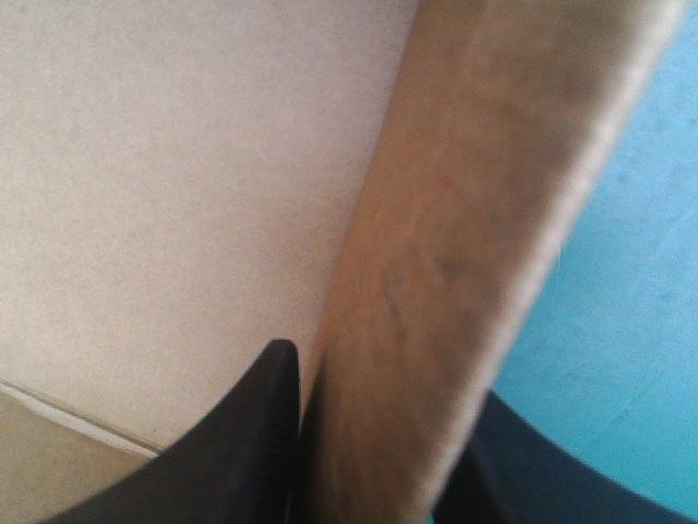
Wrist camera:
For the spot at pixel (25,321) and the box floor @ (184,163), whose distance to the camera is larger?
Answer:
the spot at pixel (25,321)
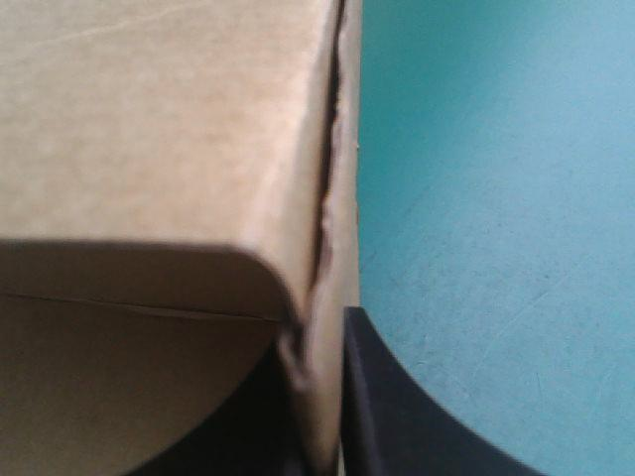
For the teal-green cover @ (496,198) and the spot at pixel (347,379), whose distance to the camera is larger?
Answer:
the teal-green cover @ (496,198)
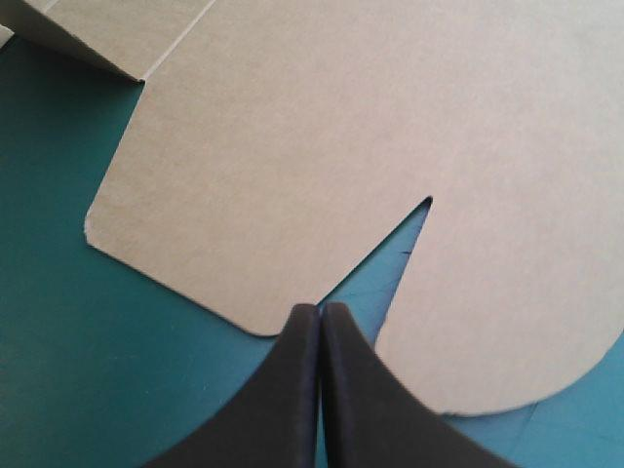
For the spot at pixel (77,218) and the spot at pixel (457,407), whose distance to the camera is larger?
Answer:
the spot at pixel (77,218)
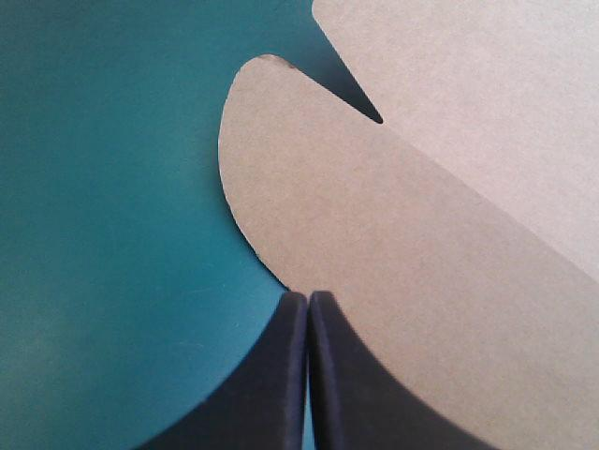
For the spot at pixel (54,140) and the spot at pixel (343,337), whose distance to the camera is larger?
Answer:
the spot at pixel (54,140)
